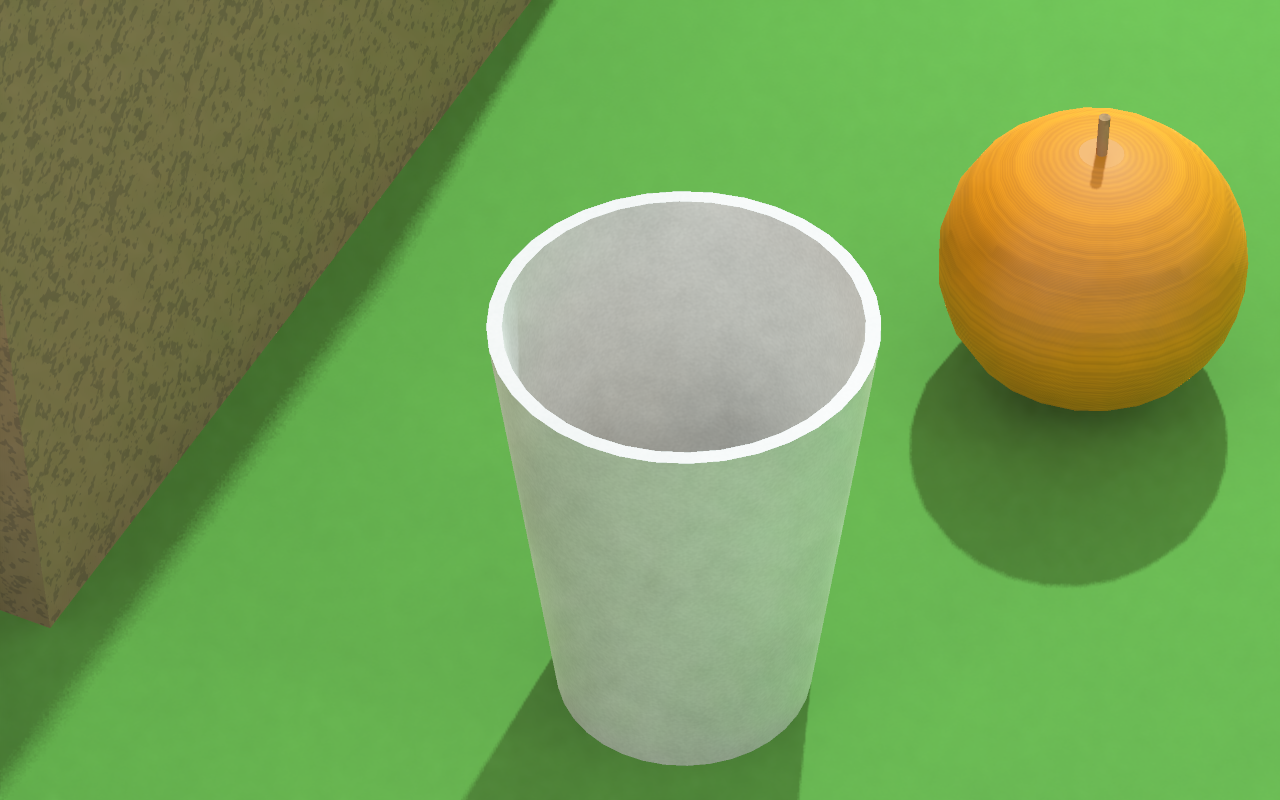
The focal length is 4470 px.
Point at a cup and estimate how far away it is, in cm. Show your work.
Location: (684, 539)
Endpoints: (656, 193), (768, 741)
Apparent span = sqrt((768 - 656)^2 + (741 - 193)^2) = 559 px
Physical span: about 11.8 cm
Depth = focal length * physical span / apparent span = 4470 * 11.8 / 559 = 94.4 cm
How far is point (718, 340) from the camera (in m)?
0.918
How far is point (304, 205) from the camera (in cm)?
101.0
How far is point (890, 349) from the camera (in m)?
1.012
